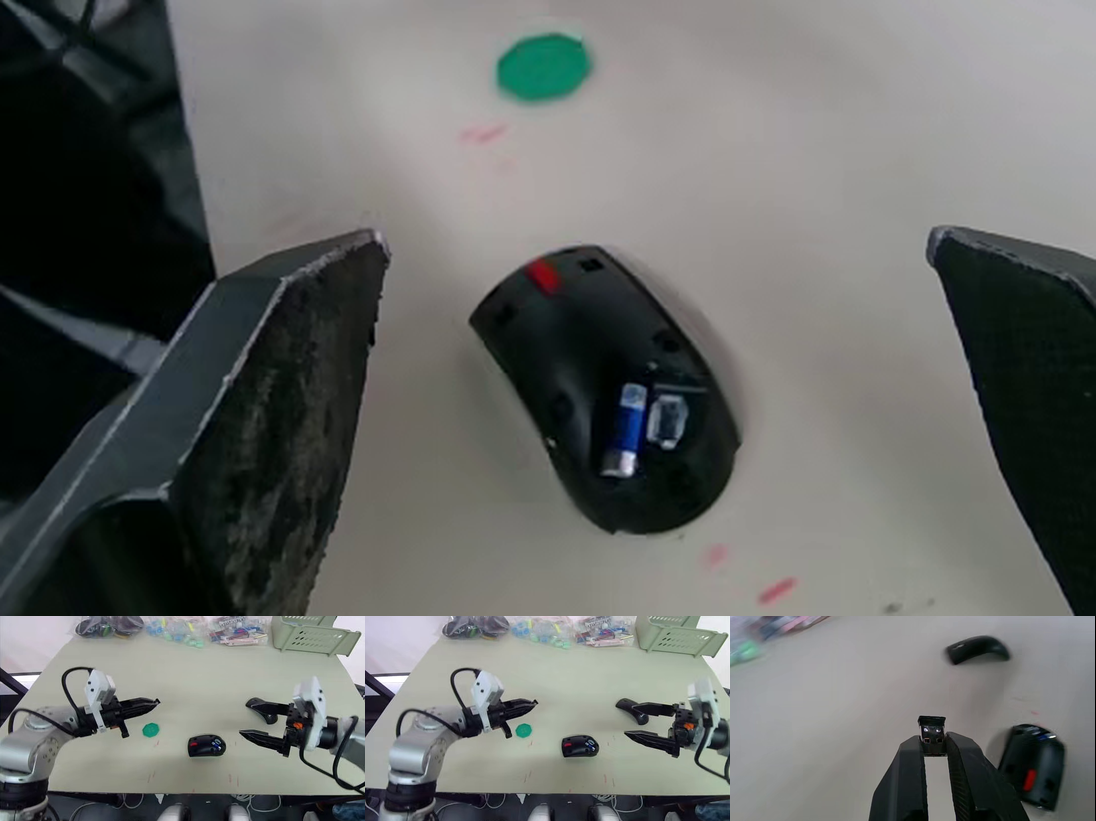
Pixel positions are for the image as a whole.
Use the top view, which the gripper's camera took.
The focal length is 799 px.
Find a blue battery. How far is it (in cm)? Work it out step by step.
Position in the image: (623, 434)
Edges: (616, 477), (637, 384)
Size in the image = sqrt((637 - 616)**2 + (477 - 384)**2) = 95 px
True size ~ 2.7 cm
Depth = focal length * true size / size in the image = 799 * 2.7 / 95 = 22.7 cm
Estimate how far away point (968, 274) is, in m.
0.094
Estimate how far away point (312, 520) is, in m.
0.075
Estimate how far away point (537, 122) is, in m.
0.359
